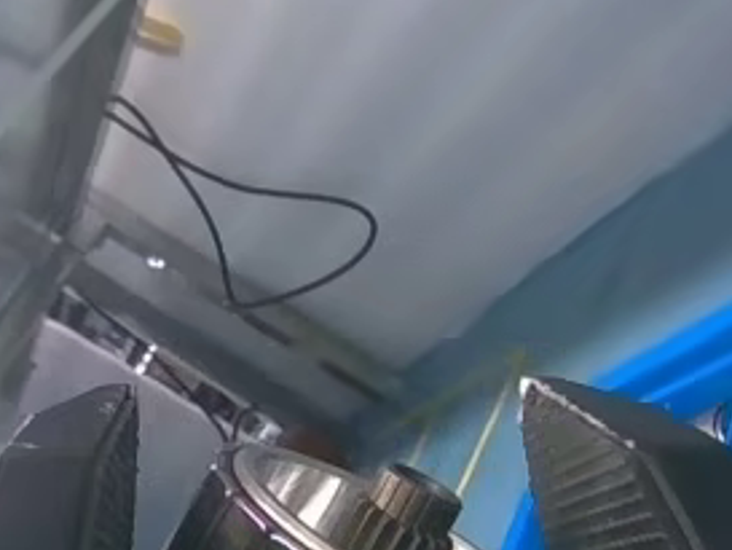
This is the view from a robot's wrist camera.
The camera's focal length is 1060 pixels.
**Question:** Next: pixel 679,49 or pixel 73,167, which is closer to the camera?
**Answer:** The nearer one is pixel 679,49.

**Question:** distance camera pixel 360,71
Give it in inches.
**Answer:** Close to 31.6 in.

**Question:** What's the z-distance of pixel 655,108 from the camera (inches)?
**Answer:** I'd estimate 29.1 in.

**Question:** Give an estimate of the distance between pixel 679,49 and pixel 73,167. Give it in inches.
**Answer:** I'd say 17.3 in.

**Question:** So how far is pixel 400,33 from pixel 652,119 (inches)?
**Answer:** Roughly 7.1 in.

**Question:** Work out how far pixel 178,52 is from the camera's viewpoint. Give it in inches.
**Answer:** The camera is 33.2 in from pixel 178,52.

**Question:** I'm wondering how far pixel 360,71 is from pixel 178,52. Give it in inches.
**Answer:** I get 6.0 in.

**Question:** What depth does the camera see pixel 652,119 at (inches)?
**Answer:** Around 29.5 in.

